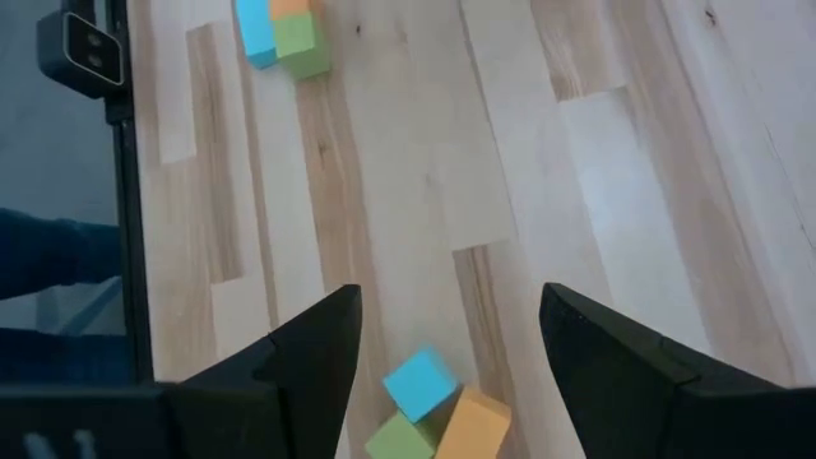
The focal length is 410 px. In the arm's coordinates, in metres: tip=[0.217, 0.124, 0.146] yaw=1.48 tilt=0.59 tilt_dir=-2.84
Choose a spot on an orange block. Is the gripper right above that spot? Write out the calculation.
Orange block: pixel (472, 427)
Spot straight below the gripper: (493, 305)
Error right in the picture ≈ -0.011 m
Error up in the picture ≈ -0.065 m
Picture right, in the arm's axes = (cos(yaw), sin(yaw)) = (cos(1.48), sin(1.48)) = (0.091, 0.996)
Picture up, in the arm's axes = (-sin(yaw), cos(yaw)) = (-0.996, 0.091)
Move = error right × picture right + error up × picture up = -0.011 × (0.091, 0.996) + (-0.065) × (-0.996, 0.091) = (0.064, -0.017) m
Goal = tip + move = (0.217, 0.124) + (0.064, -0.017) = (0.281, 0.107) m
Length of the move = √(0.064² + (-0.017)²) = 0.066 m
Lined up (within 0.02 m)? 0.066 ≥ 0.02, so no
